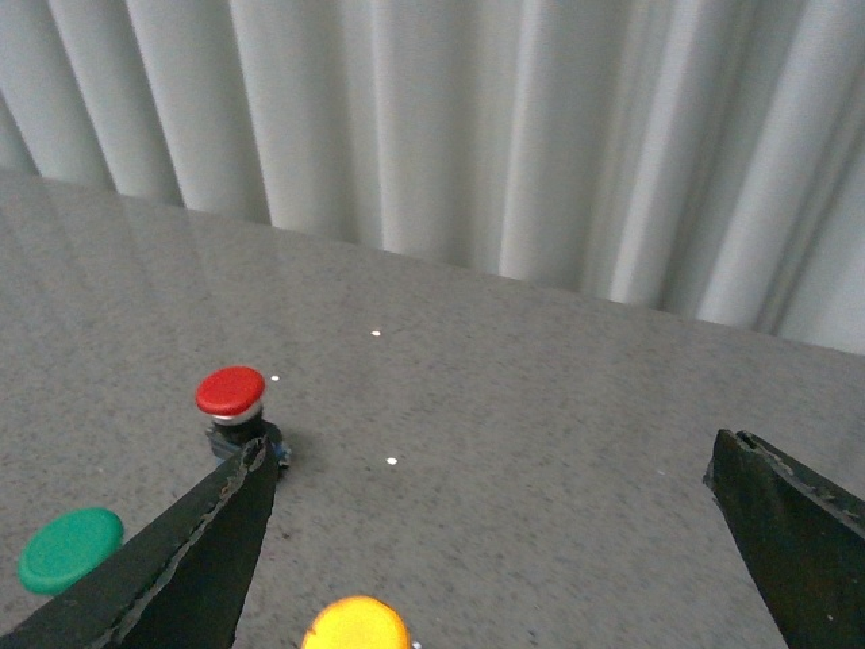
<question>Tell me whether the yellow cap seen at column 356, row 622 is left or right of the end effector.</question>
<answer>Left, no doubt.</answer>
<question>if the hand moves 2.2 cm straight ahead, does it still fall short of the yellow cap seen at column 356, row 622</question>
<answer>yes</answer>
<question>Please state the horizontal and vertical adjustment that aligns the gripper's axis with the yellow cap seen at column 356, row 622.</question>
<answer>It's 3.7 cm left and 12.7 cm down.</answer>
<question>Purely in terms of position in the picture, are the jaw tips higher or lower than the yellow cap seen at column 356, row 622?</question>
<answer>In the picture, the jaw tips appear higher than the yellow cap seen at column 356, row 622.</answer>
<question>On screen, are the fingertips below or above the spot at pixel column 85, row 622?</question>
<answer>The fingertips appear above the spot at pixel column 85, row 622 in the frame.</answer>
